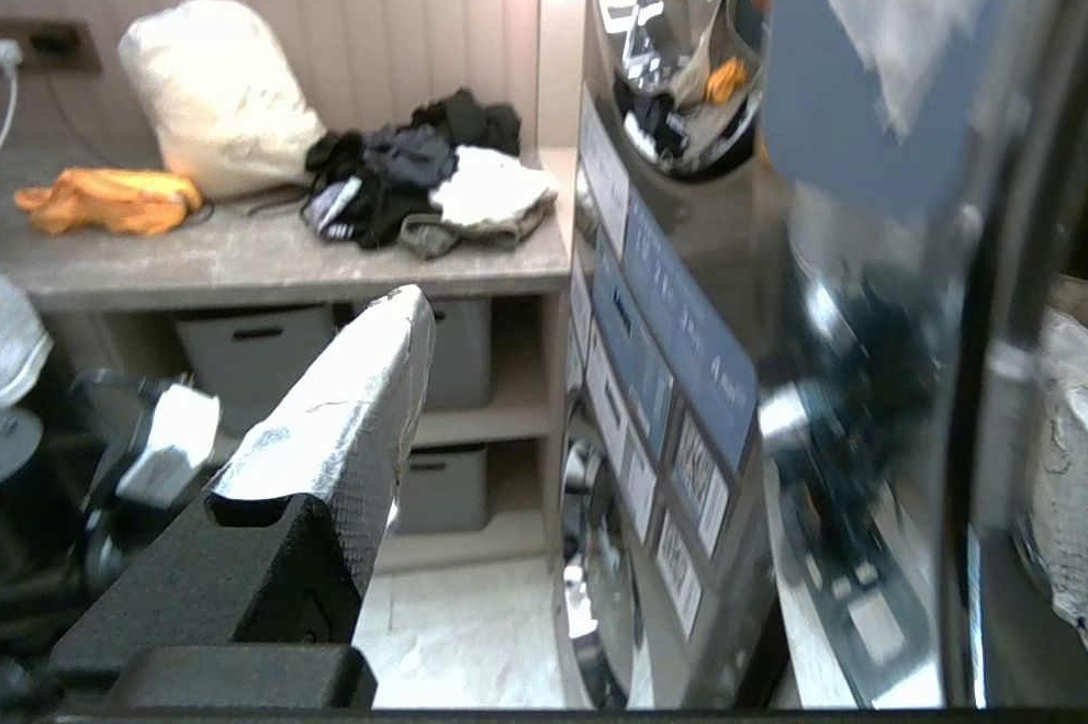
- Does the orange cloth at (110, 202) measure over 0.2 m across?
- no
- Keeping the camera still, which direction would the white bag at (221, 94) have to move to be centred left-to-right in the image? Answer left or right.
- right
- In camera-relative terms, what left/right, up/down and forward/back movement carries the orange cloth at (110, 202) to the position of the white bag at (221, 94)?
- 0.147 m to the right / 0.187 m up / 0.051 m forward
